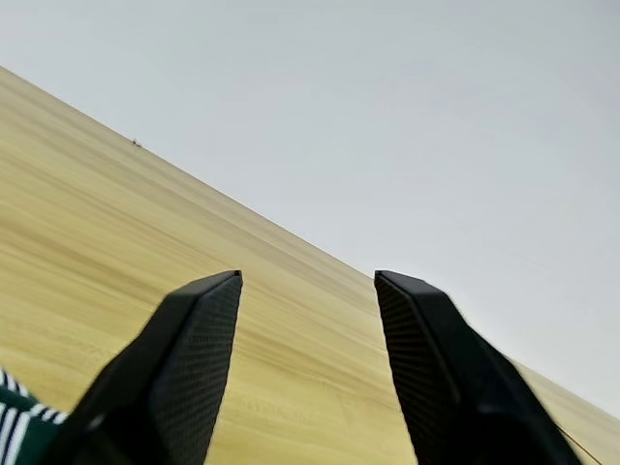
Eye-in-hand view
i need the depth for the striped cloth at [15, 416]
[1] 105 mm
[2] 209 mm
1

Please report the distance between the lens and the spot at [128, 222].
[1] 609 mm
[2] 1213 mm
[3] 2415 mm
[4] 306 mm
4

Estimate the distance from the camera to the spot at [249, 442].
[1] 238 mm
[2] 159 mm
2

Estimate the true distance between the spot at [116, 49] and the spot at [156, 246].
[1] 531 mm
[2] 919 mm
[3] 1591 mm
1

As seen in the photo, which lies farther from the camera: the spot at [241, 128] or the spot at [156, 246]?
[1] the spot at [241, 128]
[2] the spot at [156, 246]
1

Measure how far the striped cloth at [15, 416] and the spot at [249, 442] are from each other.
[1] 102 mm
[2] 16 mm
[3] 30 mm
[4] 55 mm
1

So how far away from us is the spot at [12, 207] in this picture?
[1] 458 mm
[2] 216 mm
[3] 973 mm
2

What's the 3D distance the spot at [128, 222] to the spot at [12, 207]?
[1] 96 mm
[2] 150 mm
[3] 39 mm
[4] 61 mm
1

